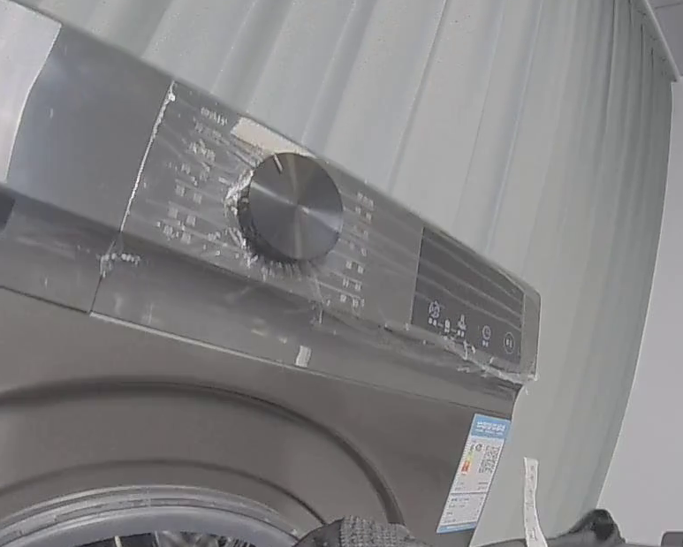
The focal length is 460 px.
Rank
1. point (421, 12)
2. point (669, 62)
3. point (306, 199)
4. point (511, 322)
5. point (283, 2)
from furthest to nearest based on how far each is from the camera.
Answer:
point (669, 62) → point (421, 12) → point (283, 2) → point (511, 322) → point (306, 199)

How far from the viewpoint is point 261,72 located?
805mm

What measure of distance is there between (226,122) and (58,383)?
15.3 cm

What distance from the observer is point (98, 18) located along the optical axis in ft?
2.042

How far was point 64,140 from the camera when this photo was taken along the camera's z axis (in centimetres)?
17.8

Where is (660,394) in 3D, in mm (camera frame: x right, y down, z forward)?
(1662, 608, 2034)

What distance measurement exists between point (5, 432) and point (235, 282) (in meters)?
0.135

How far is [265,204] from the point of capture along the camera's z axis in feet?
0.745

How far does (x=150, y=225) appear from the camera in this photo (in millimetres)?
200

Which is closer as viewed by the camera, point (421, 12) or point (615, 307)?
point (421, 12)

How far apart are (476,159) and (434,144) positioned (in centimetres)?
16.7

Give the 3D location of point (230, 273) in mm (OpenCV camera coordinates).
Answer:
(-56, 0, 226)

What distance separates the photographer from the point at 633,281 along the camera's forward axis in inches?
80.49

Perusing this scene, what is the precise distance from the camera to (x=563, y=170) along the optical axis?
151.1cm

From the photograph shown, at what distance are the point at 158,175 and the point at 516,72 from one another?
1379mm

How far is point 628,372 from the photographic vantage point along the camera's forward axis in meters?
2.111

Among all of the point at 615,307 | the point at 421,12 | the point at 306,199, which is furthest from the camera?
the point at 615,307

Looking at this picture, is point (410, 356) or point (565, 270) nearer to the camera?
point (410, 356)

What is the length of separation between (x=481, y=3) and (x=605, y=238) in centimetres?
111.3

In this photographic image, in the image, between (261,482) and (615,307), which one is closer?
(261,482)

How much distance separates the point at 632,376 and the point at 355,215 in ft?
8.228

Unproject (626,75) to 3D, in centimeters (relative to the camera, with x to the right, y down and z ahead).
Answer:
(138.6, -99.2, 194.1)

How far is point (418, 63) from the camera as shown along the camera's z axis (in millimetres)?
1045
